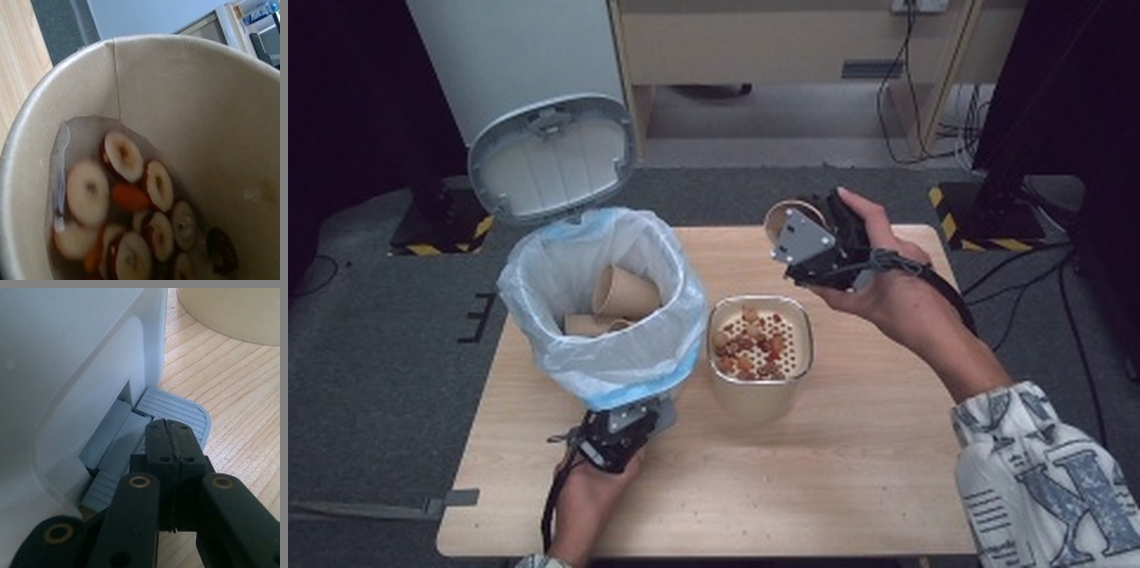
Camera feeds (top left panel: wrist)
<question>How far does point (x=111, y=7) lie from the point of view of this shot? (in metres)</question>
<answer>1.599 metres</answer>
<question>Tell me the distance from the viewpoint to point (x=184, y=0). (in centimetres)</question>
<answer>140.6 centimetres</answer>
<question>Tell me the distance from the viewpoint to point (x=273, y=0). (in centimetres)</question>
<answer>136.6 centimetres</answer>
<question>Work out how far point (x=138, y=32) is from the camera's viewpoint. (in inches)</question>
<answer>60.9 inches</answer>
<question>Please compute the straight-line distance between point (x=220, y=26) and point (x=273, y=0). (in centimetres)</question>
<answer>25.9 centimetres</answer>
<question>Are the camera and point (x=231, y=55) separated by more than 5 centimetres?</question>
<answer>Yes</answer>
